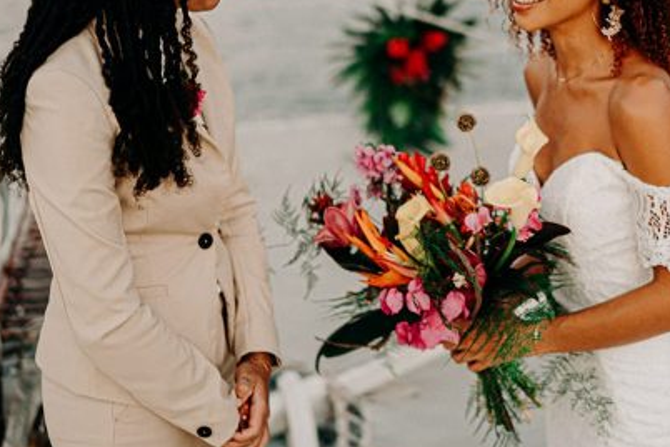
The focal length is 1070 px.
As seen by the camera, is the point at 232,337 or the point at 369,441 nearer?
the point at 232,337

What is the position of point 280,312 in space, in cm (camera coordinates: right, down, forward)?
(-22, 37, 452)

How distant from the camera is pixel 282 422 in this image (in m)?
3.58

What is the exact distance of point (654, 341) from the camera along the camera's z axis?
71.3 inches

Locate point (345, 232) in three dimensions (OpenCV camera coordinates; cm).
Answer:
(2, 1, 168)

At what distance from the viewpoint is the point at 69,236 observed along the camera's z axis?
1412 mm

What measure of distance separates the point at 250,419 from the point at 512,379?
19.2 inches

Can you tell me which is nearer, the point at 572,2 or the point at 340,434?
the point at 572,2

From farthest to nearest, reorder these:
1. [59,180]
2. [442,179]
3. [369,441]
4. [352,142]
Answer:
1. [352,142]
2. [369,441]
3. [442,179]
4. [59,180]

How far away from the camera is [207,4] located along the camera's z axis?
1523mm

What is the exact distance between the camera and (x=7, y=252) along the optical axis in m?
4.50

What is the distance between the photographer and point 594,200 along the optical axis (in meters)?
1.74

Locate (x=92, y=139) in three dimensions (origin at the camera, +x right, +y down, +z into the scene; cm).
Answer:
(-31, -11, 140)

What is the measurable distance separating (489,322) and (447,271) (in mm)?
109

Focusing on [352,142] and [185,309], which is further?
[352,142]

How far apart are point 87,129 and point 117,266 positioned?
0.19 metres

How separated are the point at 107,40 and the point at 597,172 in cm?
81

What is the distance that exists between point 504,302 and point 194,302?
468 millimetres

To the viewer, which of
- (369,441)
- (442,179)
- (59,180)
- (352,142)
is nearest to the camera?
(59,180)

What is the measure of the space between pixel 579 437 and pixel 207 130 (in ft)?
2.81

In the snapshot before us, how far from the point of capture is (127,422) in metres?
1.55

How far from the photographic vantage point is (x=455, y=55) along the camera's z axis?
15.0ft

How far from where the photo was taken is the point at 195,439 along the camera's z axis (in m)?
1.66
